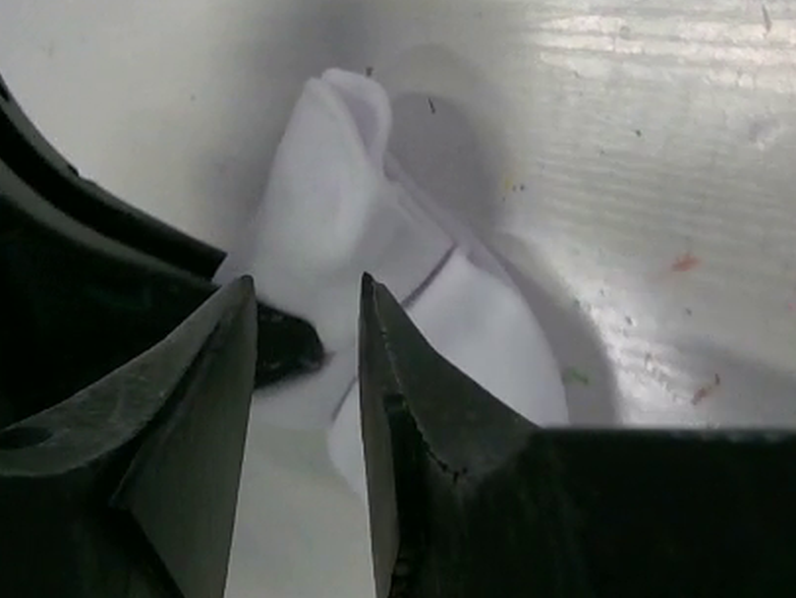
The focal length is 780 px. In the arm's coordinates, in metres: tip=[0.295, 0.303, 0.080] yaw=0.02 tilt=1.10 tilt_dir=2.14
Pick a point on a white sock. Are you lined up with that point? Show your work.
White sock: at (346, 179)
Going straight down, the gripper lands at: (496, 275)
Offset right in the image: about -0.020 m
Offset up in the image: about 0.023 m
Image right, in the arm's axes = (cos(yaw), sin(yaw)) = (cos(0.02), sin(0.02)) = (1.000, 0.020)
Image up, in the arm's axes = (-sin(yaw), cos(yaw)) = (-0.020, 1.000)
Move = offset right * image right + offset up * image up = -0.020 * (1.000, 0.020) + 0.023 * (-0.020, 1.000) = (-0.020, 0.023) m
New position = tip + move = (0.295, 0.303) + (-0.020, 0.023) = (0.275, 0.326) m
Length of the move = sqrt((-0.020)^2 + 0.023^2) = 0.030 m
Lined up (within 0.02 m)? 0.030 >= 0.02, so no
